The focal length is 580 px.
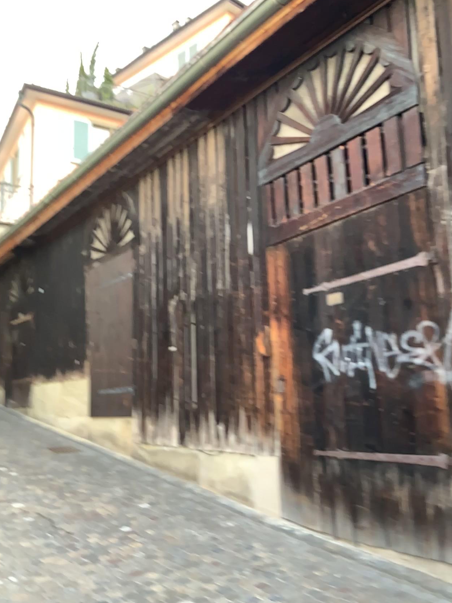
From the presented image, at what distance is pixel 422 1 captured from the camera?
424 cm

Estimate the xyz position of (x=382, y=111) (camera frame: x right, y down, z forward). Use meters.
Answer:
(1.21, -1.46, 4.50)

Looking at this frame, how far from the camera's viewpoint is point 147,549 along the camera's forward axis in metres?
4.39

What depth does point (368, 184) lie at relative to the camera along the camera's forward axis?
4.60 metres

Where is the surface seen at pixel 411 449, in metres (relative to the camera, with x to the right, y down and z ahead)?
(1.32, 1.05, 4.10)

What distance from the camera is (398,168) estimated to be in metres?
4.34

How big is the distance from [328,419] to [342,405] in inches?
7.7

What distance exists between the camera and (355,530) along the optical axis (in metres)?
4.49

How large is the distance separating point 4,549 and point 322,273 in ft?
10.8

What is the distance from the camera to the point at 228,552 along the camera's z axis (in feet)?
14.3

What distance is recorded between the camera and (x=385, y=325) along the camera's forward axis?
4.36 metres

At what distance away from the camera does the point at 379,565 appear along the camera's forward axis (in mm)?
4118

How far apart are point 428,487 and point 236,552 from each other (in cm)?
150

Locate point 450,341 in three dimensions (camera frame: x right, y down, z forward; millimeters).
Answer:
(1497, 266, 3874)

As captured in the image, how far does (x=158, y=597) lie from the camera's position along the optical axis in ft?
11.6
